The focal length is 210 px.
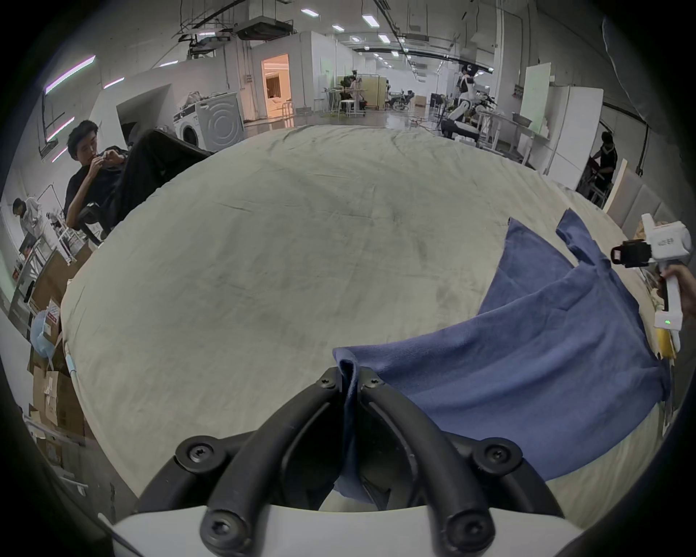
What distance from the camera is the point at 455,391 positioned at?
0.118m

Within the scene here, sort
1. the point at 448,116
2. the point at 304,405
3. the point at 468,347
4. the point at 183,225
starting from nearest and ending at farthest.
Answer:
the point at 304,405 → the point at 468,347 → the point at 183,225 → the point at 448,116

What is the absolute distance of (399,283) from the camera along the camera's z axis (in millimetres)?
186

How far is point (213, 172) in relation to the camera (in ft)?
1.418

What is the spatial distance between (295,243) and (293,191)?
0.446ft

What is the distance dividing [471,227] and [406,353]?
0.692 ft

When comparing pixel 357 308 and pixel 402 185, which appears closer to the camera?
pixel 357 308

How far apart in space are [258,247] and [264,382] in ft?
0.489

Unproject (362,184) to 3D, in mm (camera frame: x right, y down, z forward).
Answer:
(24, -158, 319)

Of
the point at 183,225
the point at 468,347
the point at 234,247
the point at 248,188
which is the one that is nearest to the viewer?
the point at 468,347

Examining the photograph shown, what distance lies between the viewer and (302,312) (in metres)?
0.168

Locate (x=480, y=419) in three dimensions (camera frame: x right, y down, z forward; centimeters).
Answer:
(9.3, 9.8, 10.3)

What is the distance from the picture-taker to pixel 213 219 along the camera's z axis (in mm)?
266

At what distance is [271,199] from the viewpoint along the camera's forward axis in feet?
0.959

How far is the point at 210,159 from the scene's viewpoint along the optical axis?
1.783ft

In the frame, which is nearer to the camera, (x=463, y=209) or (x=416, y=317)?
(x=416, y=317)

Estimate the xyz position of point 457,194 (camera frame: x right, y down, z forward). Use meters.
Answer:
(0.192, -0.150, 0.312)

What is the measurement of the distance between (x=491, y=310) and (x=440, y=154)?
522mm

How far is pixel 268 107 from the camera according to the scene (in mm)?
4718

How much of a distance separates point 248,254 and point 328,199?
141 mm

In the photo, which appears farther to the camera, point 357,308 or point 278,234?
point 278,234

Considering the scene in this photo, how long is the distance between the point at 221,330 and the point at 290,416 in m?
0.127

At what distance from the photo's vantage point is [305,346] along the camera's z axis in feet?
0.487
